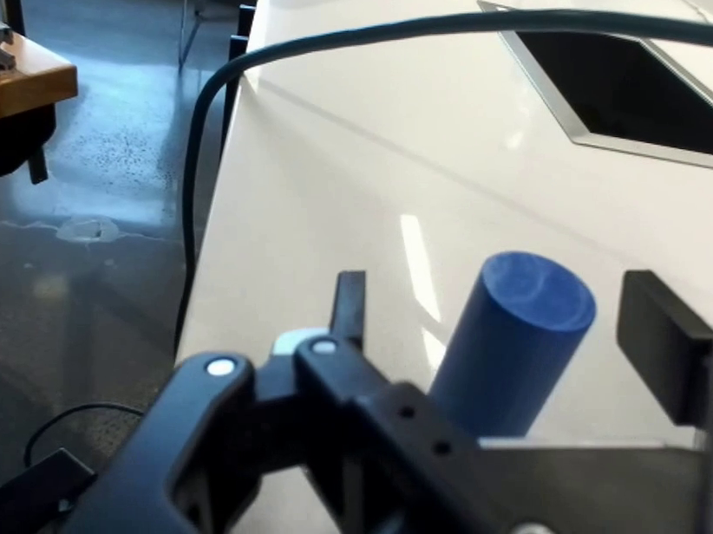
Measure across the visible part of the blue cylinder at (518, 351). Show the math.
Real span ≈ 2.6 cm
Edges: (461, 317), (560, 376)
Span in pixels = sqrt((560 - 461)^2 + (376 - 317)^2) = 115 px
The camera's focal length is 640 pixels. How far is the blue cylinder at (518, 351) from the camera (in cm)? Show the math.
Distance from the camera = focal length * real span / span in pixels = 640 * 2.6 / 115 = 14.5 cm
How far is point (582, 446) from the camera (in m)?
0.10
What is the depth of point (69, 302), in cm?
120.4
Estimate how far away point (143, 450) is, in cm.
9.3
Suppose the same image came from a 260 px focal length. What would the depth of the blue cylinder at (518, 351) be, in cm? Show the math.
Distance from the camera = focal length * real span / span in pixels = 260 * 2.6 / 115 = 5.9 cm
